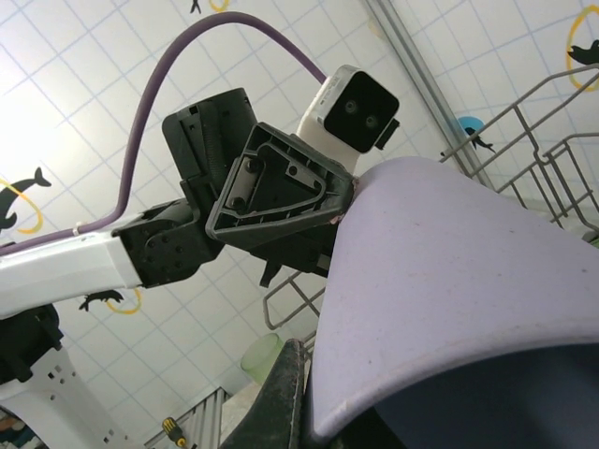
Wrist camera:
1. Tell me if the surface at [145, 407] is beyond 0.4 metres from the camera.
yes
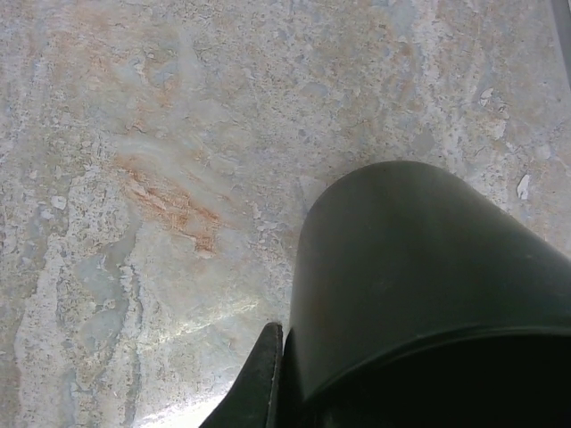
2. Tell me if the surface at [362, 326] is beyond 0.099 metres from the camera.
no
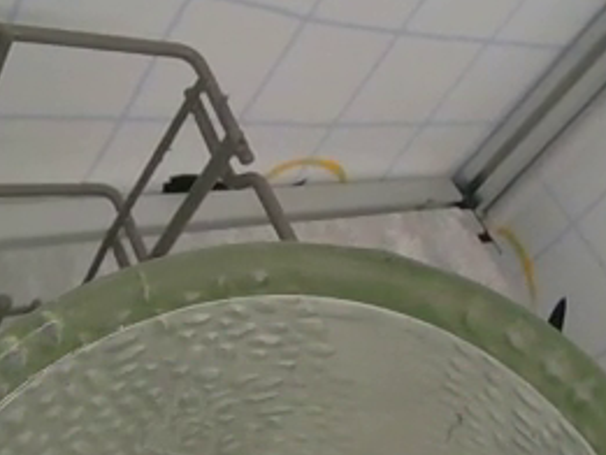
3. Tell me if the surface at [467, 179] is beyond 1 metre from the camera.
no
